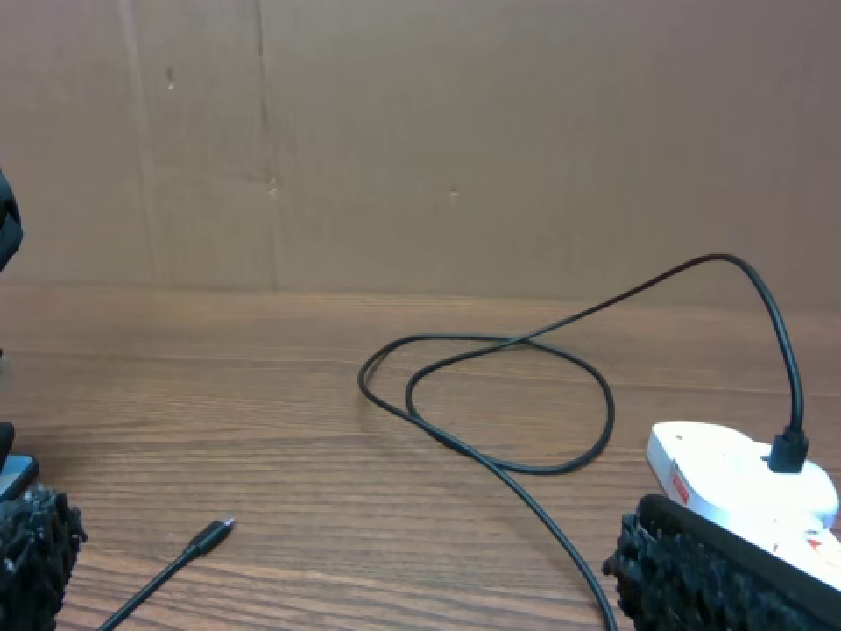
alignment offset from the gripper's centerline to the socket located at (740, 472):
21 cm to the right; 14 cm down
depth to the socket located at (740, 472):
31 cm
